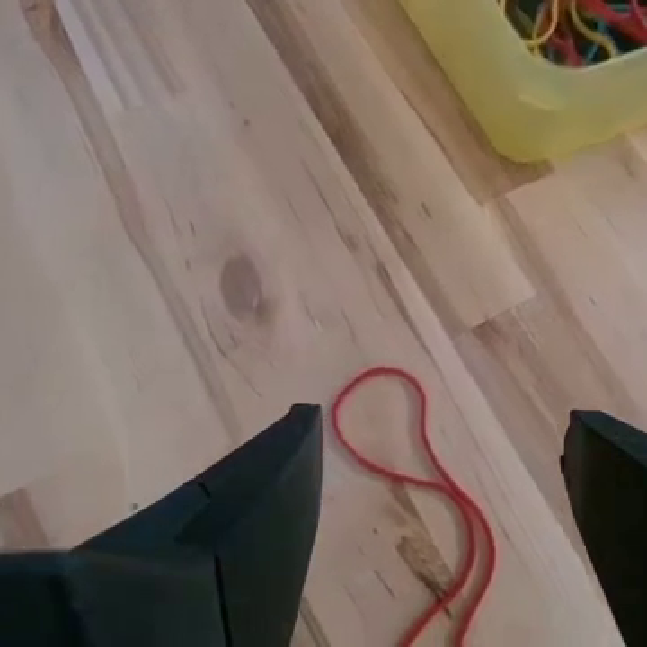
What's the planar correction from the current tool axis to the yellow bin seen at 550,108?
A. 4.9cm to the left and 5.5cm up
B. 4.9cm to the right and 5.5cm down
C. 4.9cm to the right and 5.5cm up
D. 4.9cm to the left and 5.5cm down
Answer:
C
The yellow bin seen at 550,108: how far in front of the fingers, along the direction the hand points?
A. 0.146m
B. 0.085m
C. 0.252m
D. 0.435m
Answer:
A
